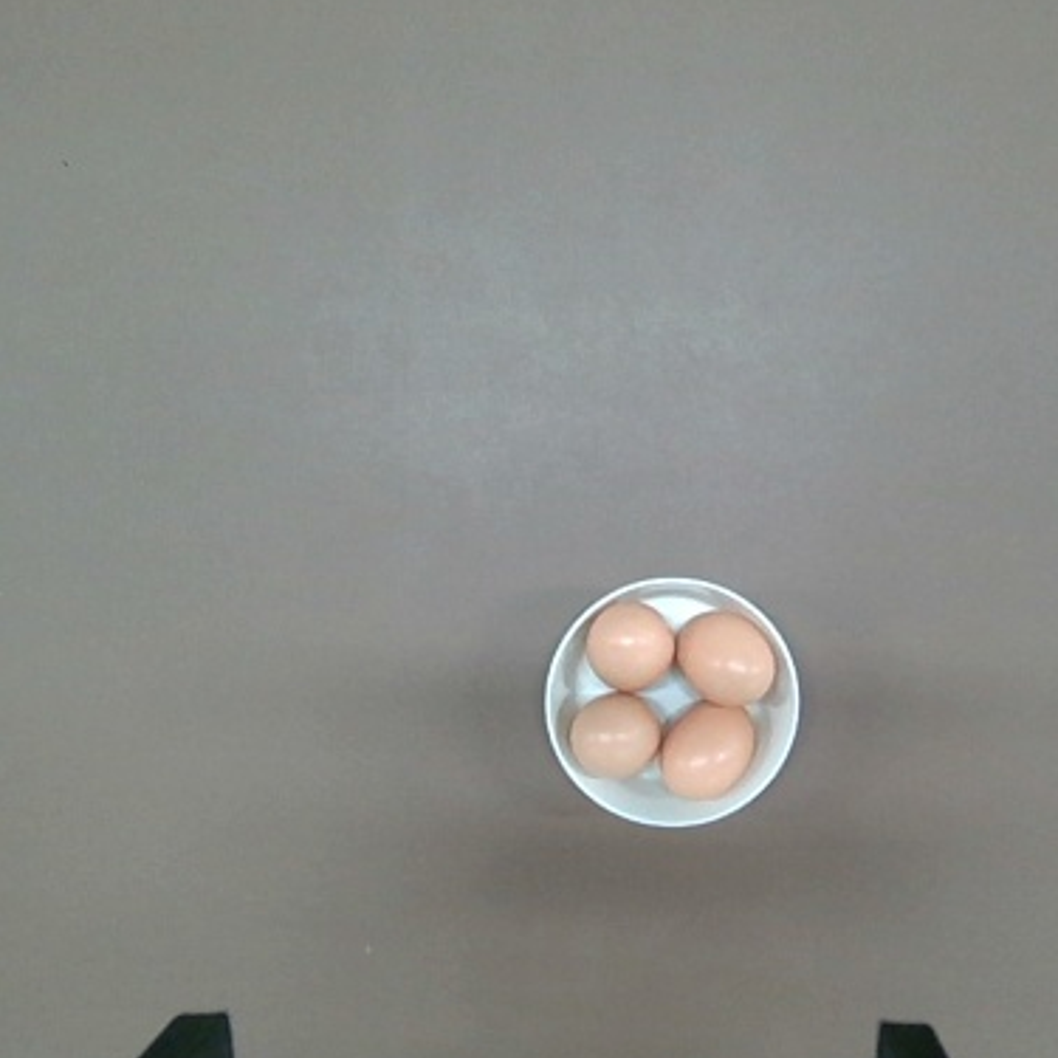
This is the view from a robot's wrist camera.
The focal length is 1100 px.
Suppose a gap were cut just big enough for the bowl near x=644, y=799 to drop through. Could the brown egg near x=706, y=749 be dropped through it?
yes
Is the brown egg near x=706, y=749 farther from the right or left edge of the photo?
left
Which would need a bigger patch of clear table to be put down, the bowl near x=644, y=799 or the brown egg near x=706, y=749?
the bowl
